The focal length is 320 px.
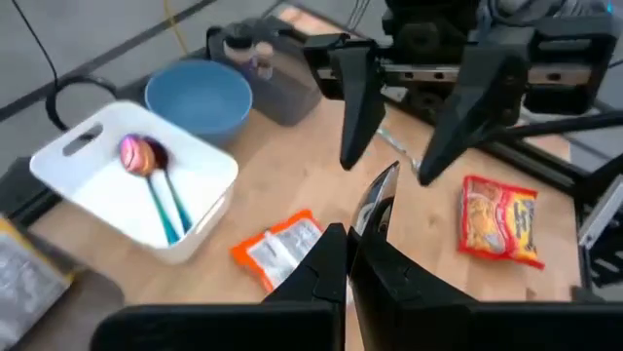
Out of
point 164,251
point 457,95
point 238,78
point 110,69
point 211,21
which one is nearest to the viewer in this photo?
point 457,95

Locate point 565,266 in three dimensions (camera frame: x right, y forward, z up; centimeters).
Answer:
(41.3, 51.2, -14.4)

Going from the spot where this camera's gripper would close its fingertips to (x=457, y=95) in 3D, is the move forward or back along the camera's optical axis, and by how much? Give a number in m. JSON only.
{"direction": "forward", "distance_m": 0.059}

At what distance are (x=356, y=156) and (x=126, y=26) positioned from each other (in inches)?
88.40

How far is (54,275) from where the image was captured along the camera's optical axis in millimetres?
316

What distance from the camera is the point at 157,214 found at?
41.5cm

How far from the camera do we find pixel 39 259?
0.999ft

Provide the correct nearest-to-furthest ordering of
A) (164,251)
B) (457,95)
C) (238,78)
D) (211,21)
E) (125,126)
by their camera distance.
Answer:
(457,95) → (164,251) → (125,126) → (238,78) → (211,21)

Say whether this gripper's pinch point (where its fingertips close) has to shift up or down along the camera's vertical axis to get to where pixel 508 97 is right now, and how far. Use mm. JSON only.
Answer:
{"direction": "up", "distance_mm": 65}

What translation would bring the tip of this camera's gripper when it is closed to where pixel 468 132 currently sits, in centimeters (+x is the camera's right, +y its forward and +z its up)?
(7.5, 6.4, 4.5)

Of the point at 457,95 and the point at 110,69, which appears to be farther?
the point at 110,69

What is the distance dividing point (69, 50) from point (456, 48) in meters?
2.145

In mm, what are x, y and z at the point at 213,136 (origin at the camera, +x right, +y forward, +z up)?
(-139, 436, 59)

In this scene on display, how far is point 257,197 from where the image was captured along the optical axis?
1.527 feet

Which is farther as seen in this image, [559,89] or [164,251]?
[164,251]

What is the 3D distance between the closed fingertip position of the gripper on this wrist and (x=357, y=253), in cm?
2.4

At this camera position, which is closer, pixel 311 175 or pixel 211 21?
pixel 311 175

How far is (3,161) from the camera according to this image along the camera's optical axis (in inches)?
49.64

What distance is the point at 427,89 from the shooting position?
8.69 inches

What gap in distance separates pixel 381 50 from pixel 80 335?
39.9 centimetres

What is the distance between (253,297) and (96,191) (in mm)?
251

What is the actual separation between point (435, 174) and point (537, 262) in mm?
410

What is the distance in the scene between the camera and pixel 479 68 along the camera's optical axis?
166mm

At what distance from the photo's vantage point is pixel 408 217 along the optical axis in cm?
50.1

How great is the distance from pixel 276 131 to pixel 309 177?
0.107 m

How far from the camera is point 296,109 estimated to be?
1.720ft

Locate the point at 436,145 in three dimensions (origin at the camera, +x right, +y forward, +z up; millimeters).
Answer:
(64, 165, 17)
